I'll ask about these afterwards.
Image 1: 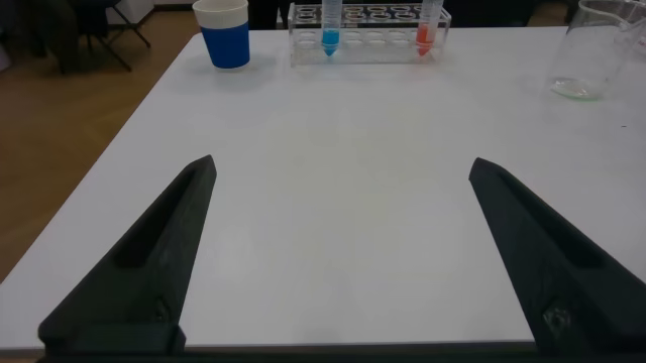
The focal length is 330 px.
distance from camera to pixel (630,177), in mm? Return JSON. {"estimate_mm": 324}
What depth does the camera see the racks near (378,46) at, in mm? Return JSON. {"estimate_mm": 519}
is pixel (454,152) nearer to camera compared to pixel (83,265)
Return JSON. {"estimate": false}
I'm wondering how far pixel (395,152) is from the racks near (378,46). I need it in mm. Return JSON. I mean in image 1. {"estimate_mm": 244}
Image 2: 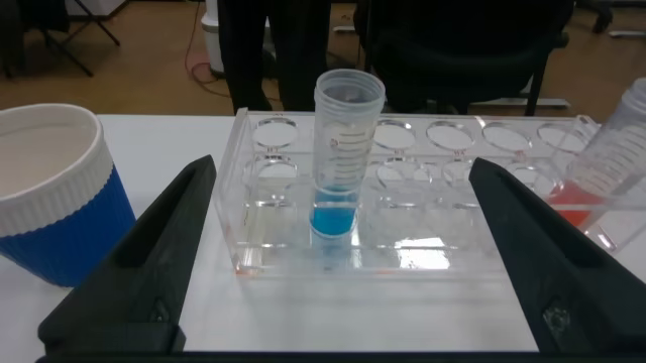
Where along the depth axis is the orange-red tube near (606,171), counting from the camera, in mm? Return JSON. {"estimate_mm": 169}
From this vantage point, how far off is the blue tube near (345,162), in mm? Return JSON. {"estimate_mm": 156}
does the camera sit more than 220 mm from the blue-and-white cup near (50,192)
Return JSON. {"estimate": false}
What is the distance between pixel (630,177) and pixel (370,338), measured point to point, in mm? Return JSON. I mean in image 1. {"estimate_mm": 317}
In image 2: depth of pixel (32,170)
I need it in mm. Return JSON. {"estimate_mm": 184}
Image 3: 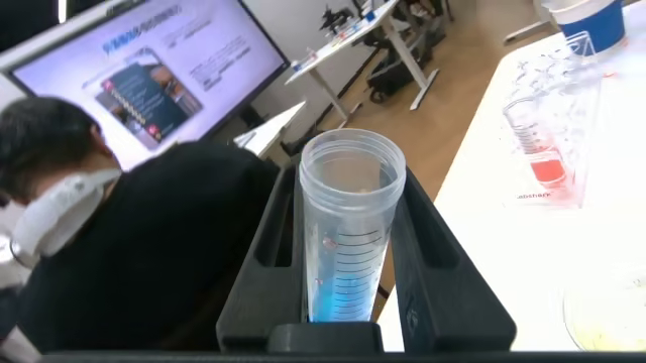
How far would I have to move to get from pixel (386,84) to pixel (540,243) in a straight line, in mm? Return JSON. {"estimate_mm": 2838}
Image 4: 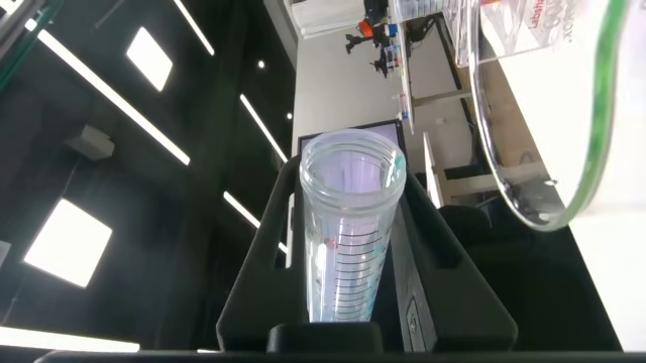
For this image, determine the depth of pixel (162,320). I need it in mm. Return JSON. {"estimate_mm": 3710}
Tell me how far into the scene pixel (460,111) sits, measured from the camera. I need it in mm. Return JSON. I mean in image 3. {"estimate_mm": 2053}
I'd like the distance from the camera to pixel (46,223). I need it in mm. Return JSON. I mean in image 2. {"estimate_mm": 147}
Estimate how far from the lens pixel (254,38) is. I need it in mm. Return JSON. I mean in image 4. {"estimate_mm": 6069}
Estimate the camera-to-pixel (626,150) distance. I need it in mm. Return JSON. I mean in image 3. {"estimate_mm": 338}
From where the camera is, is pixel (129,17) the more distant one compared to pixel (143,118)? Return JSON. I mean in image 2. {"estimate": true}
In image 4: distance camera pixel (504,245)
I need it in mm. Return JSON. {"estimate_mm": 692}
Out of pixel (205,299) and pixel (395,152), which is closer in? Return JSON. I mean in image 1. {"estimate": "pixel (205,299)"}
